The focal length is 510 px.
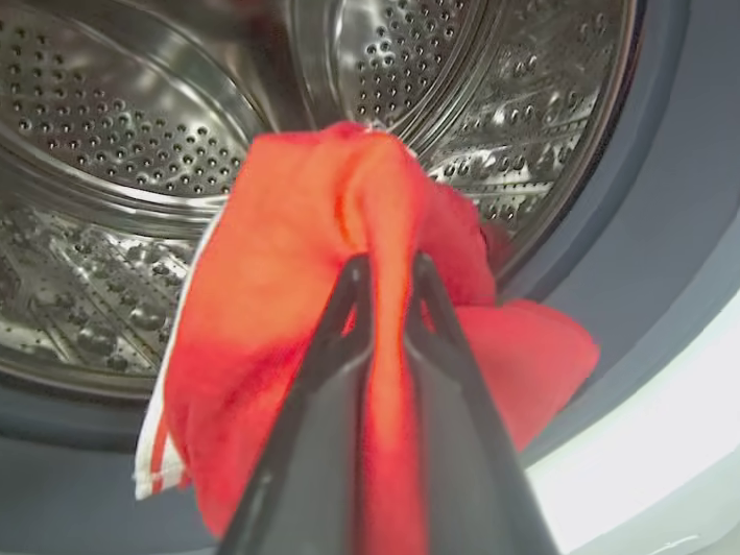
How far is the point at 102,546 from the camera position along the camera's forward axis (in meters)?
0.20

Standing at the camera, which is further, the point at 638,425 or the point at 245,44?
the point at 245,44

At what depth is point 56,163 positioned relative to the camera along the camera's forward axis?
470mm

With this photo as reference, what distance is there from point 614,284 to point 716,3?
0.367 feet

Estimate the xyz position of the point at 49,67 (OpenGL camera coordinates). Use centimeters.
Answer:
(-26.6, 17.5, -42.5)

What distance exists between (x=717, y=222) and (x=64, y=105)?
494 millimetres

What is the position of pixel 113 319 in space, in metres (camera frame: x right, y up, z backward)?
(-0.204, -0.033, -0.424)

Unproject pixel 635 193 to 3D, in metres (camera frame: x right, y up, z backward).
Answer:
(0.111, 0.035, -0.208)

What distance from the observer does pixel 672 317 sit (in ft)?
0.64

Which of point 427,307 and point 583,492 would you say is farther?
point 583,492

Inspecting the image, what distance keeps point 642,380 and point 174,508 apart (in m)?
0.20

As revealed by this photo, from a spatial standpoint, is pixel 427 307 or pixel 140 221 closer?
pixel 427 307

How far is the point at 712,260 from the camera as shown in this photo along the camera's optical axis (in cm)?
17.6

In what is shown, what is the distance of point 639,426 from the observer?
0.862 feet

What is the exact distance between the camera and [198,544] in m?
0.22

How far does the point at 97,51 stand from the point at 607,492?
0.49m

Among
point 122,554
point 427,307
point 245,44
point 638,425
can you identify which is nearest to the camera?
point 427,307

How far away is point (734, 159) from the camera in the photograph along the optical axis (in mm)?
160

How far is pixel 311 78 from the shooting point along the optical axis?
493 mm

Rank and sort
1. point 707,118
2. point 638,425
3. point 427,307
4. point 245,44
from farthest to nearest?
1. point 245,44
2. point 638,425
3. point 707,118
4. point 427,307

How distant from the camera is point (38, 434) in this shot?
0.22m

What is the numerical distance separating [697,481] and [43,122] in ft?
1.81

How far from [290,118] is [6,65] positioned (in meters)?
0.23
